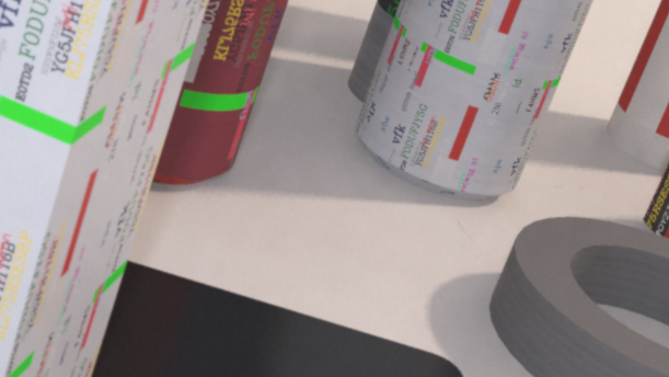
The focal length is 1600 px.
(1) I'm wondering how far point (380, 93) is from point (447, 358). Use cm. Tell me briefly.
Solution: It comes to 15.2 centimetres.
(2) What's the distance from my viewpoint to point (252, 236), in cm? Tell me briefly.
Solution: The camera is 53.4 centimetres from point (252, 236).
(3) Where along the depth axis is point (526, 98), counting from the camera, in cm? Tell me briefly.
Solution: The depth is 60.6 centimetres.
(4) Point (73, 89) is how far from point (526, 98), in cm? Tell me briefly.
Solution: About 33.9 centimetres.
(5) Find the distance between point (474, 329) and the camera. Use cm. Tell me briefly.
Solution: Somewhere near 52.6 centimetres.
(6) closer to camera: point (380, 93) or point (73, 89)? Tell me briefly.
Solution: The nearer one is point (73, 89).
